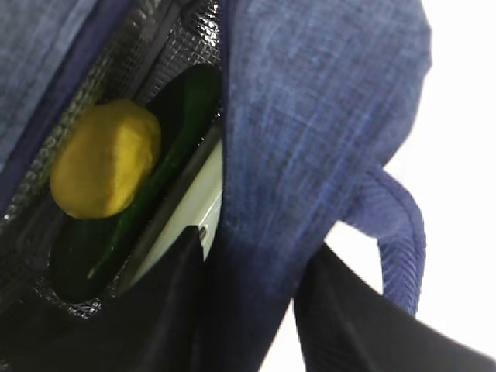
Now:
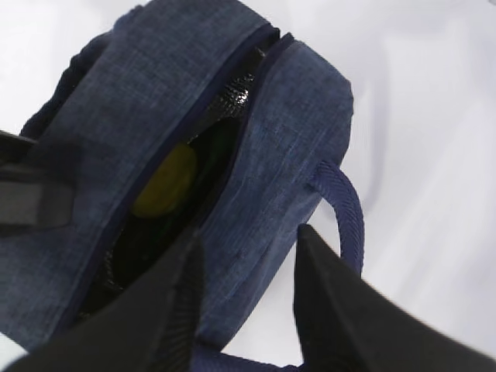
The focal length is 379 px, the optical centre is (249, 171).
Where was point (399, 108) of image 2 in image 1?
[438, 44]
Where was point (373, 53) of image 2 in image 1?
out of view
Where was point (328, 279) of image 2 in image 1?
on the gripper
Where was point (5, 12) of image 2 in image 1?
out of view
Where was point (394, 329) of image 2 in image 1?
on the gripper
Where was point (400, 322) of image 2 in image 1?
on the gripper
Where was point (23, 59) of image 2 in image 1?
out of view
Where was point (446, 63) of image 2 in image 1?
out of view
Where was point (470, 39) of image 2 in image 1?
out of view
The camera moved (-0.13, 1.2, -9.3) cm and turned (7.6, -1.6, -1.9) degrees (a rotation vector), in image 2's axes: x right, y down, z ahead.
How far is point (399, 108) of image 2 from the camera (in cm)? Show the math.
Match in image 1: (438, 44)
Lens distortion: small
With the camera's turn undone = (438, 44) rotated by (-7.6, 1.6, 1.9) degrees = (448, 103)
Shift in x = 448 − 399 = 49 px
Pixels from centre = 448 − 249 = 199 px
Depth = (focal length × move right − pixels from centre × move ahead) / shift = (379 × (-0.13) − 199 × (-9.3)) / 49 = (-49.27 − (-1850.7)) / 49 = 1801.43 / 49 = 36.8 cm
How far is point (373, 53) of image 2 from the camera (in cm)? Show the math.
Match in image 1: out of view, so can't triangulate
Estimated depth ≈ 37.6 cm
